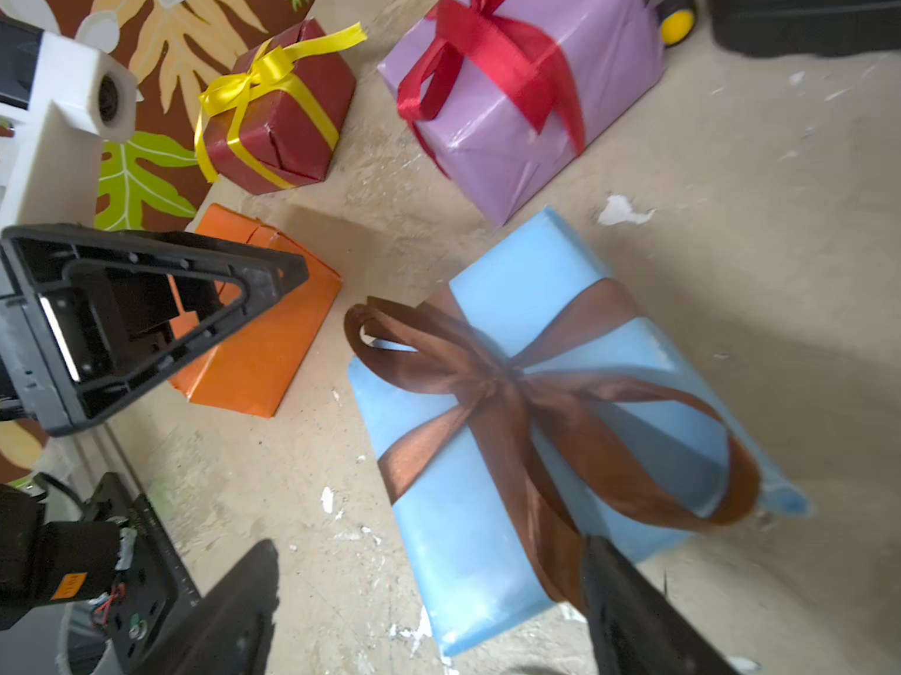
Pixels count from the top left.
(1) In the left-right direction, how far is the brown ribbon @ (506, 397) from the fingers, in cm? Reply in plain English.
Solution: Relative to the jaws, the side-to-side position of the brown ribbon @ (506, 397) is 3.1 cm to the right.
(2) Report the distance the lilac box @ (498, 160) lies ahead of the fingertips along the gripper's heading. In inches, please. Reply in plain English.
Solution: The gripper's remaining advance to be level with the lilac box @ (498, 160) is 8.0 in.
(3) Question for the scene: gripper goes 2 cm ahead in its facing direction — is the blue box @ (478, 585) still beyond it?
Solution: Yes.
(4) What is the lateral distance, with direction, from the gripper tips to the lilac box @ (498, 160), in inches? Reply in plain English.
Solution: In the left-right direction, the lilac box @ (498, 160) is displaced from the claw by 1.6 in to the right.
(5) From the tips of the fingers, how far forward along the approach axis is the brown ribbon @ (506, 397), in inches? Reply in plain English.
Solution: Along the tool axis, the brown ribbon @ (506, 397) sits beyond the tool tip by 2.8 in.
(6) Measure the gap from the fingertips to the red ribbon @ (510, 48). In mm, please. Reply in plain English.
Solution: The separation between the fingertips and the red ribbon @ (510, 48) measures 237 mm.
